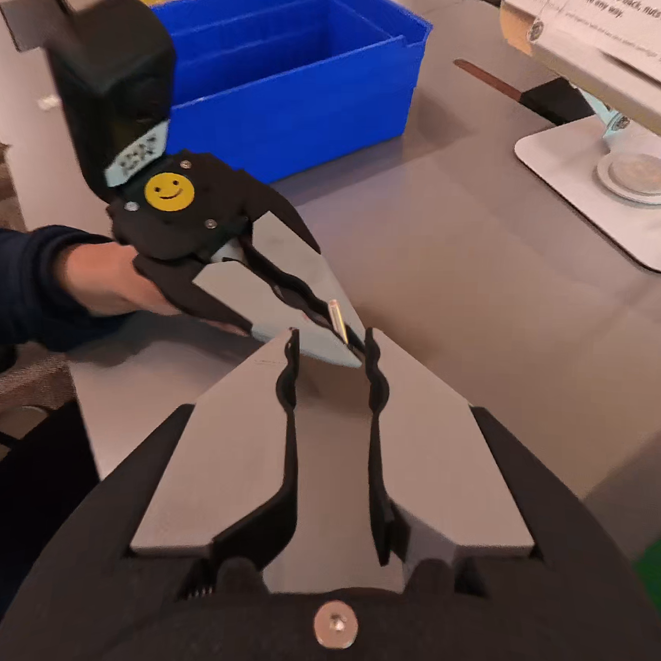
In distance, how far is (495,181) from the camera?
1.373 feet

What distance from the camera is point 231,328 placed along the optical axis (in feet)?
0.819

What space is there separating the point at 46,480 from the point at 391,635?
1.558ft

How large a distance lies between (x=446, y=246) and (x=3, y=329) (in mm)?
381

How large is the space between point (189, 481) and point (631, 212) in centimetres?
46.6

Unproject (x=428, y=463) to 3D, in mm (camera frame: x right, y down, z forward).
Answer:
(21, 28, 76)

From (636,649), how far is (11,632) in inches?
3.38

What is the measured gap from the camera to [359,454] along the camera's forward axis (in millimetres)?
255

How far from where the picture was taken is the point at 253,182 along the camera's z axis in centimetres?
23.5

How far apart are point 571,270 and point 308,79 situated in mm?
291

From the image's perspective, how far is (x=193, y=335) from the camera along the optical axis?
1.048ft

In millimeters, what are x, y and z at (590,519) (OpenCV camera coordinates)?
(47, 34, 64)

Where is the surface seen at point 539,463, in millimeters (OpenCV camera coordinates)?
(44, 28, 76)

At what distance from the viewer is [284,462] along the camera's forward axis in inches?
3.00

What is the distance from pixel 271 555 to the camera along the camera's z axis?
0.070 meters

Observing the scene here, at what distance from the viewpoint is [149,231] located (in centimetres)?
20.8

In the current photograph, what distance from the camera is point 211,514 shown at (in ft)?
0.213
